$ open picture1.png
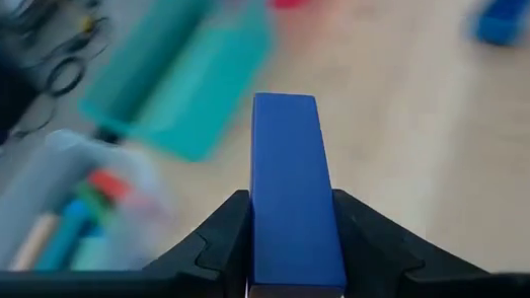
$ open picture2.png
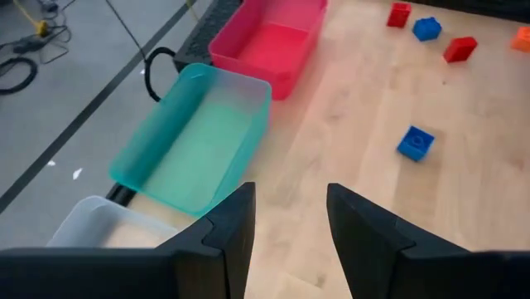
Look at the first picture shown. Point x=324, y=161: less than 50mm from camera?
No
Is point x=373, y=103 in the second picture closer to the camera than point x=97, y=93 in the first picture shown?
No
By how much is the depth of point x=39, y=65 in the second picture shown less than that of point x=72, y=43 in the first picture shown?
434mm
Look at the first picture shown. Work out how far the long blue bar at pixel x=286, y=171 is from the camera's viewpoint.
Roughly 104mm
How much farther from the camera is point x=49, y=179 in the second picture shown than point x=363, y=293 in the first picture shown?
1226mm
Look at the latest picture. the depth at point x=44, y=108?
Roughly 1524mm
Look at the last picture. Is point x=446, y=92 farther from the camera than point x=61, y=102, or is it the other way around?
Point x=61, y=102
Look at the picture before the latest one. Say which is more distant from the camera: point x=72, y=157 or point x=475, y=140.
Point x=72, y=157
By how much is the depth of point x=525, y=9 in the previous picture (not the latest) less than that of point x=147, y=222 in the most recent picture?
78mm
